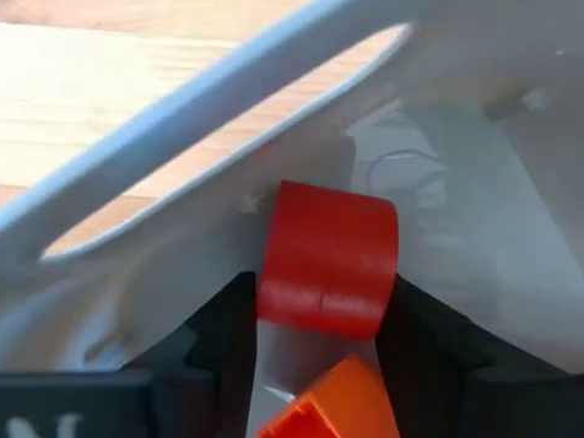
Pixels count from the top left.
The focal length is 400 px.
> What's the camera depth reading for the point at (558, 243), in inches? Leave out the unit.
4.5
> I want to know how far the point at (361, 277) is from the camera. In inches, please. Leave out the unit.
3.3
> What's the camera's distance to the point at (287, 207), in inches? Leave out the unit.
3.4
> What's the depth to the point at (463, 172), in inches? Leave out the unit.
4.5
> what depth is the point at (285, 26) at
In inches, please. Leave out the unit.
4.1
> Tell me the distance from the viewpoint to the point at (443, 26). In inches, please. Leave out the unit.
4.0
